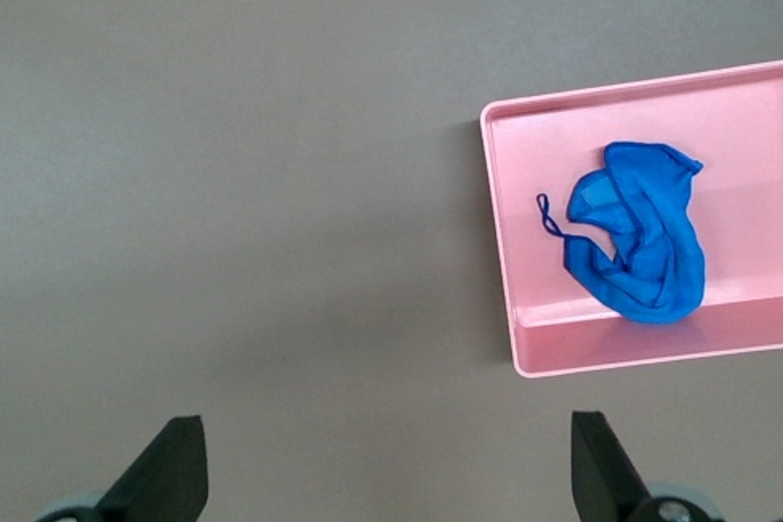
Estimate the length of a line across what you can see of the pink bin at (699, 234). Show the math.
Actual size ≈ 25.9 cm
Endpoints: (679, 78), (716, 354)
Apparent size = sqrt((716 - 679)^2 + (354 - 78)^2) = 278 px
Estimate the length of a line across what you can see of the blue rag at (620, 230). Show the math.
Actual size ≈ 16.5 cm
Endpoints: (619, 143), (622, 312)
Apparent size = sqrt((622 - 619)^2 + (312 - 143)^2) = 169 px
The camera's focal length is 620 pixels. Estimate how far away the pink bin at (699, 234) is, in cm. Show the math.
Distance from the camera = focal length * actual size / apparent size = 620 * 25.9 / 278 = 57.8 cm
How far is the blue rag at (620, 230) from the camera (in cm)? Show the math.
Distance from the camera = focal length * actual size / apparent size = 620 * 16.5 / 169 = 60.5 cm
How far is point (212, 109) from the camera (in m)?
0.64
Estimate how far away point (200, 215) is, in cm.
65.3
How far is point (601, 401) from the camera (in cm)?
64.6
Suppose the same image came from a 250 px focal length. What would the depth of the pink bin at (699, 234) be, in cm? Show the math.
Distance from the camera = focal length * actual size / apparent size = 250 * 25.9 / 278 = 23.3 cm
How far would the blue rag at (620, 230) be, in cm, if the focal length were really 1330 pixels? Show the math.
Distance from the camera = focal length * actual size / apparent size = 1330 * 16.5 / 169 = 129.9 cm
